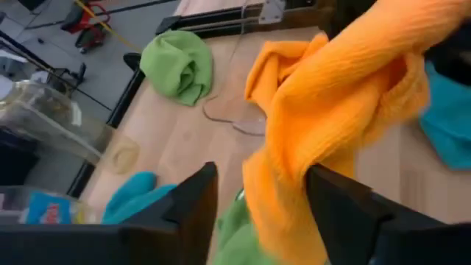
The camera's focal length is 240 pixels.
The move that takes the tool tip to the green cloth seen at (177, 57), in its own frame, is 13.2 centimeters left, 3.8 centimeters up and 40.5 centimeters forward.
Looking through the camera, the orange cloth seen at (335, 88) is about 9.9 centimeters away.
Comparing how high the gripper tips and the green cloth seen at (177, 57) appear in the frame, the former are lower.
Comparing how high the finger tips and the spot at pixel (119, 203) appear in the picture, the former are higher.
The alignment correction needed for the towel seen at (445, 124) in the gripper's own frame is 23.8 centimeters right and 2.9 centimeters down.
